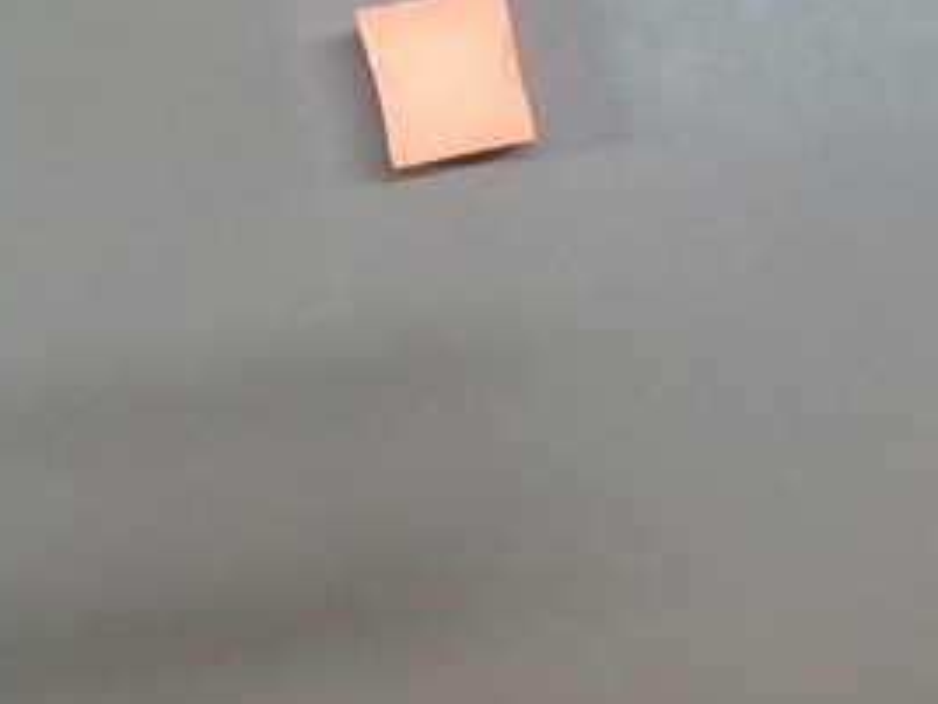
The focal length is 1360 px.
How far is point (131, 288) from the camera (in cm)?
61.2
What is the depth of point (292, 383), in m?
0.622
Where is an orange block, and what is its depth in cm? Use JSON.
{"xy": [442, 54], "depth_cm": 55.5}
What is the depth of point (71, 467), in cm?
62.8
